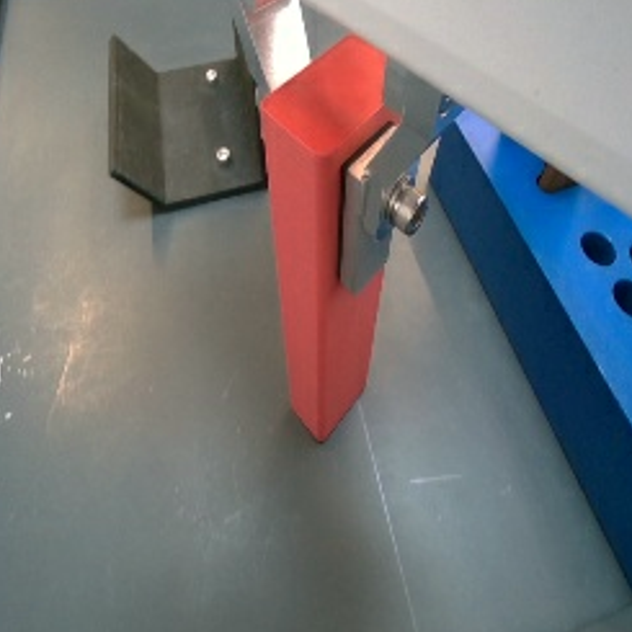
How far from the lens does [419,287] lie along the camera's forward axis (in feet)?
0.888

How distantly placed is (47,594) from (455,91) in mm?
238

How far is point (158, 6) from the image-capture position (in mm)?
397

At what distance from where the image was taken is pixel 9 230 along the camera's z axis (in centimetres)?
28.0

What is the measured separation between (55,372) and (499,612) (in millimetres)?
263

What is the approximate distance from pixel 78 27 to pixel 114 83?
146 millimetres

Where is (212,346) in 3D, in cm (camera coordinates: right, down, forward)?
(-6.4, 1.4, 24.9)

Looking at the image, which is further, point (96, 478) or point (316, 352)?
point (96, 478)

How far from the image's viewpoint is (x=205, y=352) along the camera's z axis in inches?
9.74

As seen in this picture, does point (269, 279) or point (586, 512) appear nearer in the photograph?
point (586, 512)

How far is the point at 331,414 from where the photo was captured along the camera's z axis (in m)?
0.220

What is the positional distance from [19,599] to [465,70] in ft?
0.818

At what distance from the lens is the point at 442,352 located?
0.827ft

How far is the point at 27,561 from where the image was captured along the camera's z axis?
0.652 ft

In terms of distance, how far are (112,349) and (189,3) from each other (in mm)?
296

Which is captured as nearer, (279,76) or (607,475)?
(279,76)

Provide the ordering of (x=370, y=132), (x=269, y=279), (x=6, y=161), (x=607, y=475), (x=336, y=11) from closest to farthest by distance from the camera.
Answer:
(x=336, y=11) → (x=370, y=132) → (x=607, y=475) → (x=269, y=279) → (x=6, y=161)

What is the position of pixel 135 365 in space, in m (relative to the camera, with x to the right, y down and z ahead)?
(-0.110, 0.022, 0.243)

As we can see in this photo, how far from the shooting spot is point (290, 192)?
5.16 inches

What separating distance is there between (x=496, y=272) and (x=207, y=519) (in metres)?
0.203

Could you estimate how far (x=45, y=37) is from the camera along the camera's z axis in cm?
37.2

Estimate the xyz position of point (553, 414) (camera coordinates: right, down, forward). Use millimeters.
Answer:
(135, 42, 230)

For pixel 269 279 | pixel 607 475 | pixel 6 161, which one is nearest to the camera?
pixel 607 475
